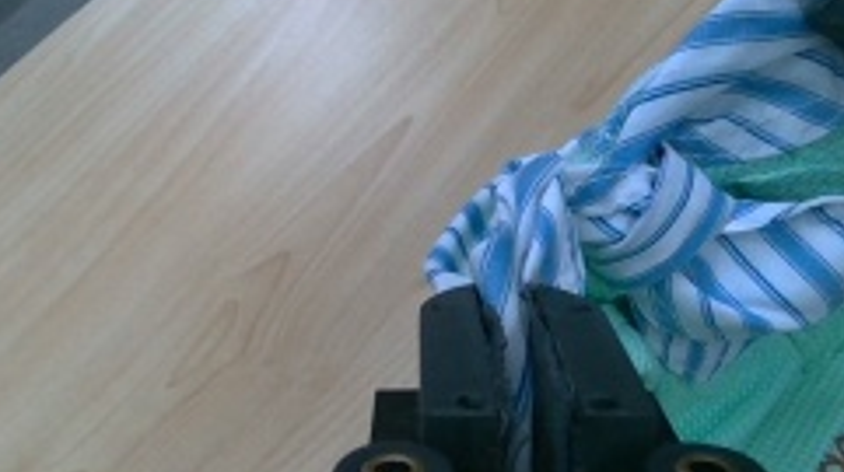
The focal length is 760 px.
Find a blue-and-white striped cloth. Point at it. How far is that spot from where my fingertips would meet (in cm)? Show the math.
Where the fingertips would meet: at (492, 358), depth ≈ 11.4 cm
Blue-and-white striped cloth: at (730, 270), depth ≈ 12.0 cm
Ahead = object depth - fingertip depth = 12.0 - 11.4 = 0.6 cm
Right of the fingertips ≈ 3.8 cm
Down from the fingertips ≈ -1.3 cm
Distance = sqrt(ahead^2 + right^2 + down^2) = sqrt(0.6^2 + 3.8^2 + (-1.3)^2) = 4.1 cm
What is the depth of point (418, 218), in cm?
26.8
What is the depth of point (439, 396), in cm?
7.9
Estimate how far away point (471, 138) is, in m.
0.281
